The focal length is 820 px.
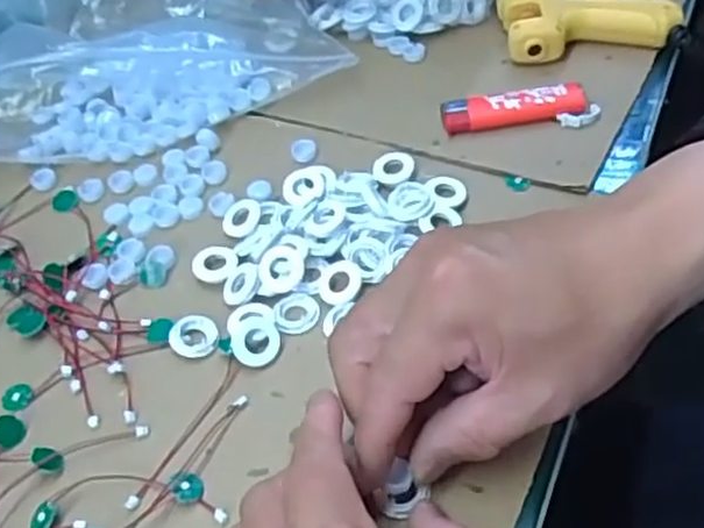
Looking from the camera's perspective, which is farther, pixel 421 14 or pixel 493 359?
pixel 421 14

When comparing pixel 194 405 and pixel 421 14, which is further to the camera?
pixel 421 14

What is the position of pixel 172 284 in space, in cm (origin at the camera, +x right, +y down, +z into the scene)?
(-9.2, 1.0, 42.3)

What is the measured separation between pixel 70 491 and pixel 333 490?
137 mm

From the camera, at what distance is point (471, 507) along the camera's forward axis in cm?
32.6

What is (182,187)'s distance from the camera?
46.9 cm

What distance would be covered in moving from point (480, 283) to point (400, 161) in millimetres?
182

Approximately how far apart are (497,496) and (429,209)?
15.6cm

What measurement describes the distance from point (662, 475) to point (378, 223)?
229mm

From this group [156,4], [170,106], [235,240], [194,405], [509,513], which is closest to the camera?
[509,513]

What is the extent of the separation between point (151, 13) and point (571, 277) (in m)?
0.417

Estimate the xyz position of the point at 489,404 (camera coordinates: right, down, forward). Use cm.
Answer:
(5.1, 5.2, 30.3)

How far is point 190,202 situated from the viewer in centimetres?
46.0

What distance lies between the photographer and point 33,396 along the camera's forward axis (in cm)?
38.9

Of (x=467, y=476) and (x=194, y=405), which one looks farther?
(x=194, y=405)

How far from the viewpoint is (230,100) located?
0.509 metres

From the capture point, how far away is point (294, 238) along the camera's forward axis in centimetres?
41.4

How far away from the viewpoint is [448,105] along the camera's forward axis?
1.548 ft

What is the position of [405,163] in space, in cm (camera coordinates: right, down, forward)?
(2.9, -5.5, 44.9)

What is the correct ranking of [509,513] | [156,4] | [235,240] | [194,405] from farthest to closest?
[156,4] → [235,240] → [194,405] → [509,513]

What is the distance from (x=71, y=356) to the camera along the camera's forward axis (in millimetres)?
400

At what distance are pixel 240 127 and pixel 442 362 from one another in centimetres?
26.9

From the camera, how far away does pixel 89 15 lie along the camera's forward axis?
22.38 inches
